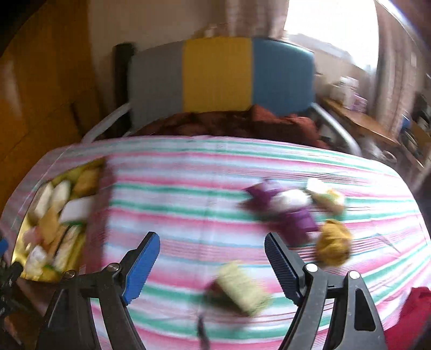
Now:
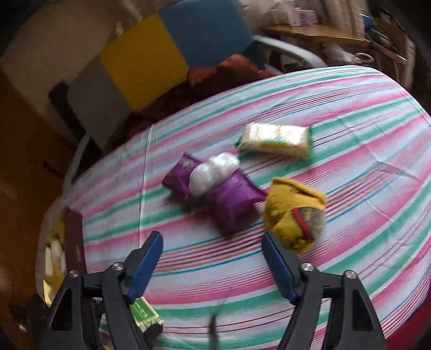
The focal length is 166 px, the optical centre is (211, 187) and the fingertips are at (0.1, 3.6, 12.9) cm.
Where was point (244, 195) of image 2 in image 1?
[309, 223]
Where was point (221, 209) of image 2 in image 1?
[293, 227]
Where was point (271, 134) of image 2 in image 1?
[326, 192]
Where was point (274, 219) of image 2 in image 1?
[327, 242]
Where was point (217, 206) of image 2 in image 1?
[290, 224]
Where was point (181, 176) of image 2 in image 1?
[266, 192]
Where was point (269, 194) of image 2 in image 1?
[324, 228]
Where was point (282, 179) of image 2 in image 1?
[334, 221]
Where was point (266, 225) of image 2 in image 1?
[318, 246]
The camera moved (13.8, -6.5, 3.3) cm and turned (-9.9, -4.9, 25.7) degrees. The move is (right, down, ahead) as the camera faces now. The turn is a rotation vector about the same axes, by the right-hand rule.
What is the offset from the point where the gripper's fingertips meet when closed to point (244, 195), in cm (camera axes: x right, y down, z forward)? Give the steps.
Match in image 1: (309, 223)
Lens distortion: too large to triangulate
Depth by eye: about 17.6 cm
Right of the camera = (x - centre x) * depth / focal length = (244 - 211) * 17.6 / 166 = 3.5 cm
Down from the camera = (y - centre y) * depth / focal length = (195 - 187) * 17.6 / 166 = 0.8 cm
From the fingertips = (right, down, depth) - fingertips = (3.5, 0.8, 17.6) - (0.1, 3.6, 12.9) = (3.4, -2.8, 4.7) cm
Would closing now pinch that exact spot? no
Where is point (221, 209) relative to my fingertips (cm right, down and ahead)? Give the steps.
Match in image 1: (293, 227)
Lens distortion: too large to triangulate
Depth by eye: about 18.1 cm
Right of the camera = (x - centre x) * depth / focal length = (221 - 211) * 18.1 / 166 = 1.1 cm
Down from the camera = (y - centre y) * depth / focal length = (209 - 187) * 18.1 / 166 = 2.4 cm
From the fingertips = (right, down, depth) - fingertips = (1.1, 2.4, 18.1) - (0.1, 3.6, 12.9) = (1.0, -1.2, 5.2) cm
Would closing now pinch that exact spot? no
